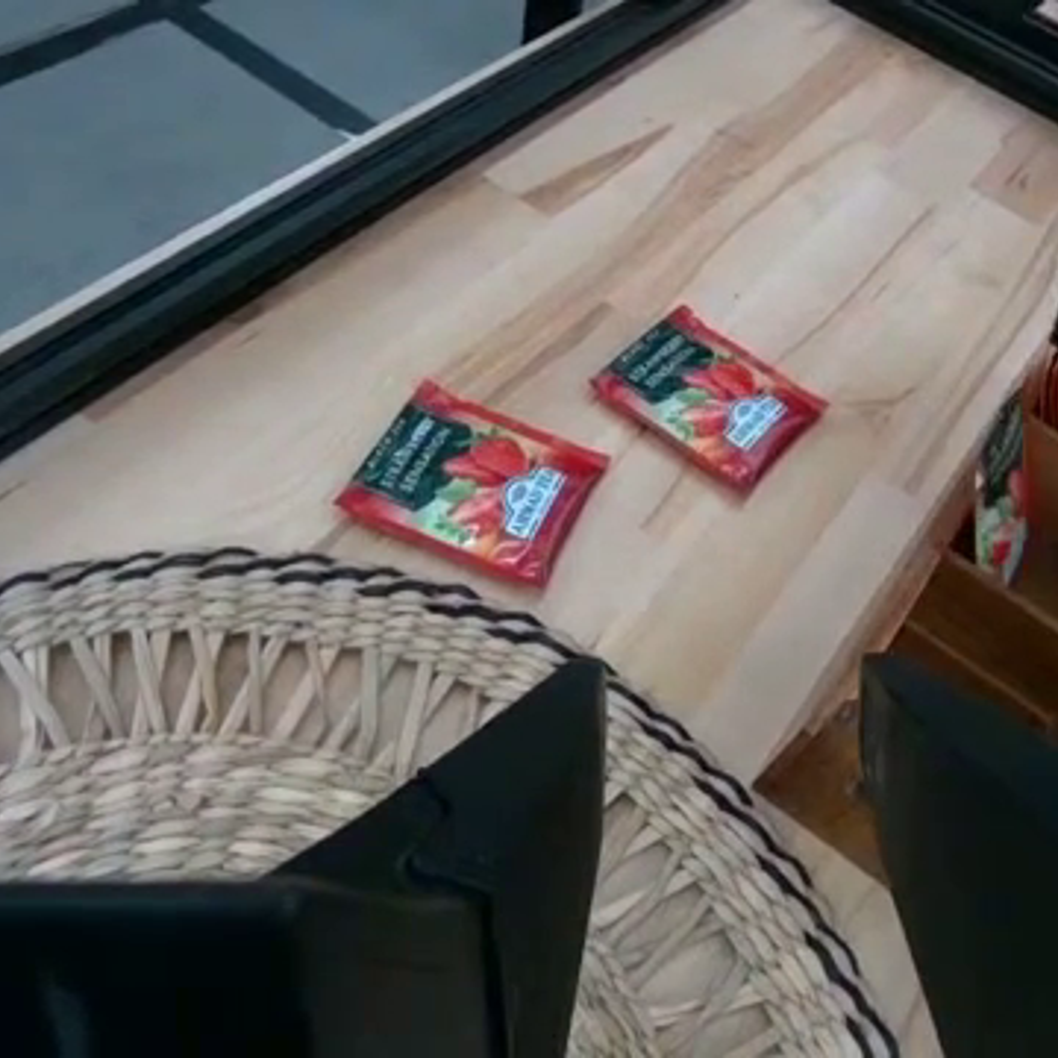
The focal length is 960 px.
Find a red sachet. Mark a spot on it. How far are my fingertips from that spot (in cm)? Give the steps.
Where the fingertips would meet: pixel (740, 704), depth ≈ 11.0 cm
Red sachet: pixel (474, 486), depth ≈ 32.8 cm
Ahead = object depth - fingertip depth = 32.8 - 11.0 = 21.8 cm
Right of the fingertips ≈ -7.1 cm
Down from the fingertips ≈ -3.7 cm
Distance = sqrt(ahead^2 + right^2 + down^2) = sqrt(21.8^2 + (-7.1)^2 + (-3.7)^2) = 23.2 cm
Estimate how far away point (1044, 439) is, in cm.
33.8
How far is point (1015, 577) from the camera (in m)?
0.351
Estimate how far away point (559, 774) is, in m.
0.076
